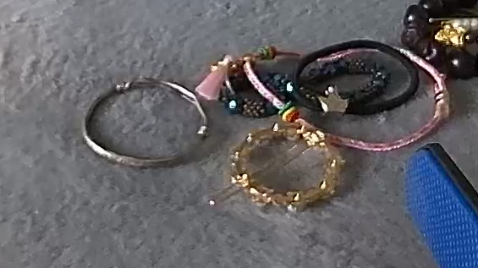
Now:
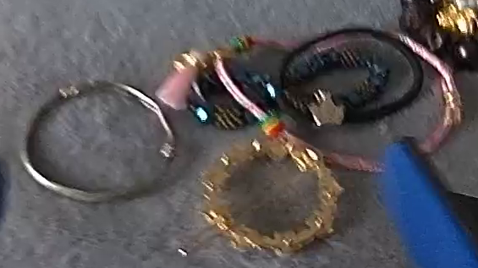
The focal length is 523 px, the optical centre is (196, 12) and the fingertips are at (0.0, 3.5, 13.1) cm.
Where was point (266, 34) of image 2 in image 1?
[287, 46]
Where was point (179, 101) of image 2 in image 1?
[213, 94]
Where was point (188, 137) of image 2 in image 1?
[220, 121]
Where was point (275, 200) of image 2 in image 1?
[288, 169]
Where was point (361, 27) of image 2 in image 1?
[368, 41]
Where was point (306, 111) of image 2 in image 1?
[317, 102]
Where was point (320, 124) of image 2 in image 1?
[327, 112]
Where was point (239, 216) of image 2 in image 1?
[259, 179]
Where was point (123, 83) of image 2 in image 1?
[167, 80]
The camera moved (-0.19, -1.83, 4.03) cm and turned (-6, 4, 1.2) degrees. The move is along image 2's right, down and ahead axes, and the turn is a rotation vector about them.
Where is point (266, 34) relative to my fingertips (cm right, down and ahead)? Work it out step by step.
Match in image 1: (287, 46)
Lens distortion: small
With the camera's turn undone = (287, 46) rotated by (6, -4, -1.2) degrees = (250, -10)
Disparity in y = -10 − 34 = -44 px
Pixels from centre = -10 − 12 = -22 px
Depth = (focal length × move down − pixels from centre × move ahead) ÷ disparity = (523 × (-1.83) − (-22) × 4.03) ÷ (-44) = (-957.09 − (-88.66)) ÷ (-44) = -868.43 ÷ (-44) = 19.7 cm
Right of the camera = (x − centre x) × depth ÷ focal length = (266 − 196) × 19.7 ÷ 523 = 2.6 cm
Down from the camera = (y − centre y) × depth ÷ focal length = (34 − 12) × 19.7 ÷ 523 = 0.8 cm
From the fingertips = (right, down, depth) − fingertips = (2.6, 0.8, 19.7) − (0.0, 3.5, 13.1) = (2.6, -2.7, 6.6) cm
Between the fingers? no
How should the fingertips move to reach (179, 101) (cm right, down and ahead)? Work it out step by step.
Match in image 1: (213, 94)
Lens distortion: small
With the camera's turn undone = (213, 94) rotated by (6, -4, -1.2) degrees = (178, 39)
Disparity in y = 39 − 101 = -62 px
Pixels from centre = 39 − 12 = 27 px
Depth = (focal length × move down − pixels from centre × move ahead) ÷ disparity = (523 × (-1.83) − 27 × 4.03) ÷ (-62) = (-957.09 − 108.81) ÷ (-62) = -1065.9 ÷ (-62) = 17.2 cm
Right of the camera = (x − centre x) × depth ÷ focal length = (179 − 196) × 17.2 ÷ 523 = -0.6 cm
Down from the camera = (y − centre y) × depth ÷ focal length = (101 − 12) × 17.2 ÷ 523 = 2.9 cm
From the fingertips = (right, down, depth) − fingertips = (-0.6, 2.9, 17.2) − (0.0, 3.5, 13.1) = (-0.6, -0.6, 4.1) cm
Between the fingers? no
